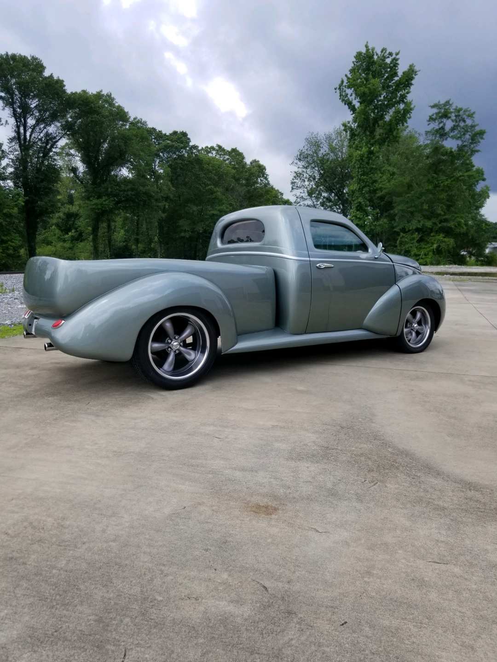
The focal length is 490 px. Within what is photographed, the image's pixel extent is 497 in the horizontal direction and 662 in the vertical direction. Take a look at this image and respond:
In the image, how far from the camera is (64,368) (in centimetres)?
477

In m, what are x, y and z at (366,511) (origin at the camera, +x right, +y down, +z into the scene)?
(0.53, 0.81, 2.19)

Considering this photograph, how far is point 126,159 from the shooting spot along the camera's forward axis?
41438 mm

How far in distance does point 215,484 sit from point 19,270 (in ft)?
123

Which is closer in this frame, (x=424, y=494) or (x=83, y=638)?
(x=83, y=638)

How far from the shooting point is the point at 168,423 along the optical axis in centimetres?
325

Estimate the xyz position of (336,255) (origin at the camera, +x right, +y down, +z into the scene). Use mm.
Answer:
(903, -780, 5043)

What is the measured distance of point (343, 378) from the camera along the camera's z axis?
4.53 m

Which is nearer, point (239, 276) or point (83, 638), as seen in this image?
point (83, 638)

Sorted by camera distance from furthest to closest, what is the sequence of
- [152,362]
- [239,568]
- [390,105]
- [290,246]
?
[390,105], [290,246], [152,362], [239,568]

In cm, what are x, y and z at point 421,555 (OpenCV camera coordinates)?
(66, 86, 188)

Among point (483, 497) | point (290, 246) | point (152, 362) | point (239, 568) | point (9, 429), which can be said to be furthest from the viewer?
point (290, 246)

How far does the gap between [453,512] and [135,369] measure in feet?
8.47

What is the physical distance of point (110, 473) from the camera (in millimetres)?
2506

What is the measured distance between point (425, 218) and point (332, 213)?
38.2 m

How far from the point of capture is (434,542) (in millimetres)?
1967

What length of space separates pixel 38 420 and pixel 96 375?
1.23 metres

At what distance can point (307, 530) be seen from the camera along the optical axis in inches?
80.1

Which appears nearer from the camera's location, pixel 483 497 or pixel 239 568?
pixel 239 568

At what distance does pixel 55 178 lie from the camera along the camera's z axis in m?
37.9

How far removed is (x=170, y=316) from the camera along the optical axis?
3916 mm

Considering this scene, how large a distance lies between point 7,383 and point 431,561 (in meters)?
3.64

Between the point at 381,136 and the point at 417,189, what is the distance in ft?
18.1
